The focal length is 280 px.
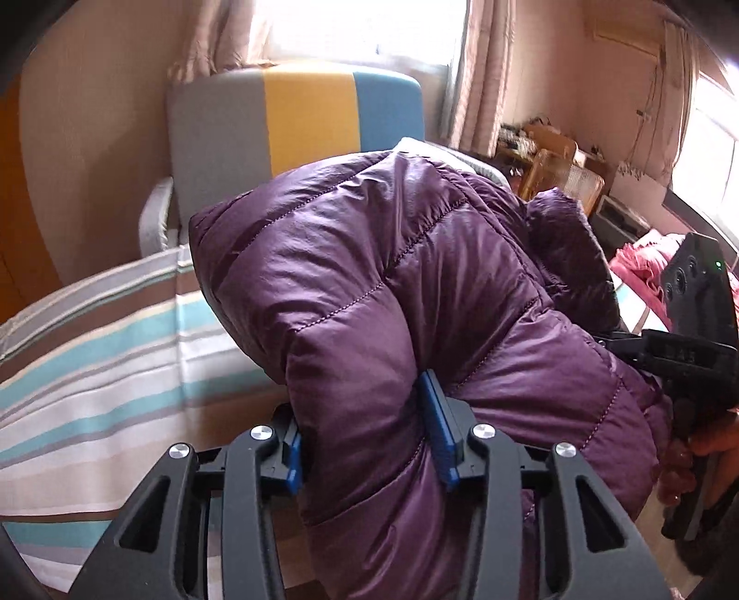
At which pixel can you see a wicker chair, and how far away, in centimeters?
(568, 180), 113.7 centimeters

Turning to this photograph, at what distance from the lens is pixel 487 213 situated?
0.540 feet

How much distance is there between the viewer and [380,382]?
99 mm

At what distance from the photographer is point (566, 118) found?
159.0 centimetres

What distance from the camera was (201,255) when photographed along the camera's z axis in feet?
0.405

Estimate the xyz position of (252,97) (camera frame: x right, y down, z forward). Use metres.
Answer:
(-0.411, -0.755, 0.749)

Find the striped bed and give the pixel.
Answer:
(93, 369)

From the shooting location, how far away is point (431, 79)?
1204 mm

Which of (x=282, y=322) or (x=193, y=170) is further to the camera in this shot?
(x=193, y=170)

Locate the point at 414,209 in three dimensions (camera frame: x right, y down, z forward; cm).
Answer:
(2.5, -5.2, 14.2)

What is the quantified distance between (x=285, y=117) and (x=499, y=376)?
109.5 centimetres

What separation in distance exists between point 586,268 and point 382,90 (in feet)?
3.997

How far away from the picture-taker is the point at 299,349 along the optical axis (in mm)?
95

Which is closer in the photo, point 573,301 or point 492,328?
point 492,328

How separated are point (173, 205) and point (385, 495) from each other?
1.098m

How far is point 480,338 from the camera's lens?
132 millimetres

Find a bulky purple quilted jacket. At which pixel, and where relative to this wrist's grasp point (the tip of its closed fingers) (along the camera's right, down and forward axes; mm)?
[416,277], offset (22, -49, -4)

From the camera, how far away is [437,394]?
9.9 cm

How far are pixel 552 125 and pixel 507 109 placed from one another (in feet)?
1.897

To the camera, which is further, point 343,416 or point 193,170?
point 193,170
